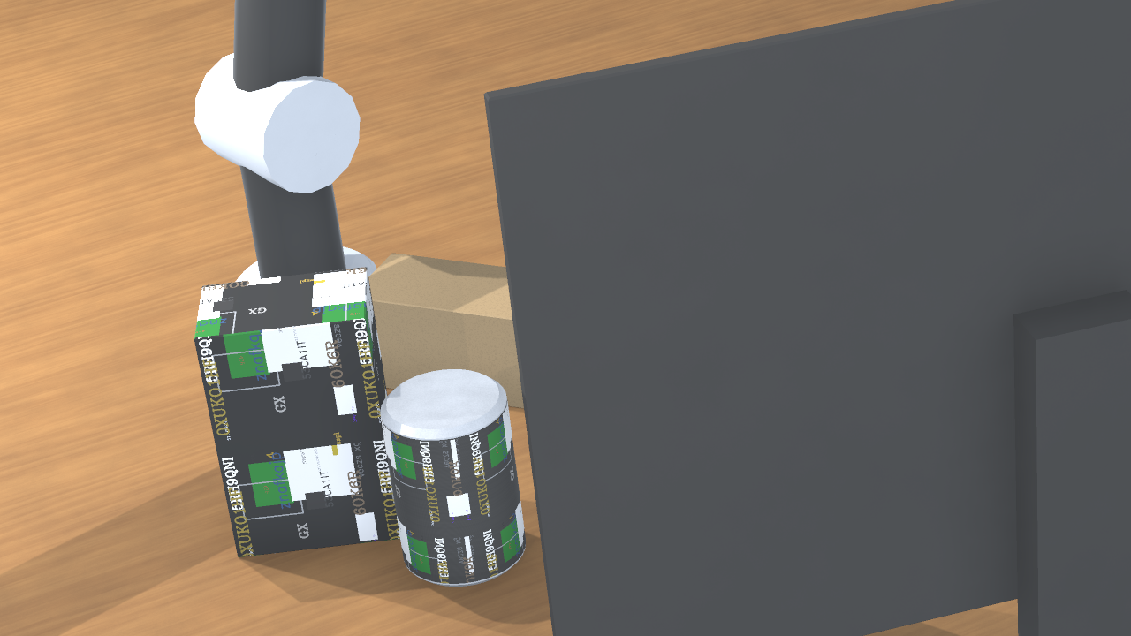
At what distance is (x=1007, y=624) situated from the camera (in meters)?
1.392

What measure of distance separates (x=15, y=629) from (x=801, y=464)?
0.563 metres

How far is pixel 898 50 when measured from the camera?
3.473ft

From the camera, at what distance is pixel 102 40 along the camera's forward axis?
2273mm

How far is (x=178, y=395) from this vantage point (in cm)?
170.4

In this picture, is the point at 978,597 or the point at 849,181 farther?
the point at 978,597

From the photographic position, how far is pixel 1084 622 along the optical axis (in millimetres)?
1196

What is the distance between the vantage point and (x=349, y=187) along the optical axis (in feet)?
6.419

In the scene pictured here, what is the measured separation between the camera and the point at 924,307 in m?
1.122

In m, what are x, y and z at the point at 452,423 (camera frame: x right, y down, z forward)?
(-0.064, 0.060, 1.426)

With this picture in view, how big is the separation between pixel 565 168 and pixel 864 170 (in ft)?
0.439

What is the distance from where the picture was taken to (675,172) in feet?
3.475

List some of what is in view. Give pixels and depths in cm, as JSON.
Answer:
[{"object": "can", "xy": [453, 477], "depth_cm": 143.4}]

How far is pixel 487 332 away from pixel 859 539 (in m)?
0.497

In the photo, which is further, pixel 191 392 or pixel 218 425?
pixel 191 392

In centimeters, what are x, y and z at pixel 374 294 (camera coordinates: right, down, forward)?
(-12.6, -1.5, 165.6)

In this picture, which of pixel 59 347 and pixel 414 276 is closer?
pixel 414 276

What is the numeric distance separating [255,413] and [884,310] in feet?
1.600
